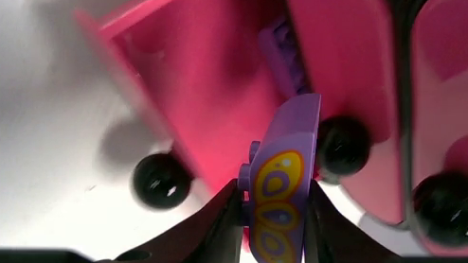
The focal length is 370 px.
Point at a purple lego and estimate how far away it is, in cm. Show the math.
Location: (277, 177)
Opposite edges: (239, 179), (309, 188)
Size in pixels = √((309 - 239)² + (188 - 179)²) = 71 px
True size ≈ 2.5 cm
Depth = focal length × true size / size in pixels = 370 × 2.5 / 71 = 13.0 cm
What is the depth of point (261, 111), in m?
0.249
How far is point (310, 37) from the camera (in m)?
0.157
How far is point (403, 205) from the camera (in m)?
0.199
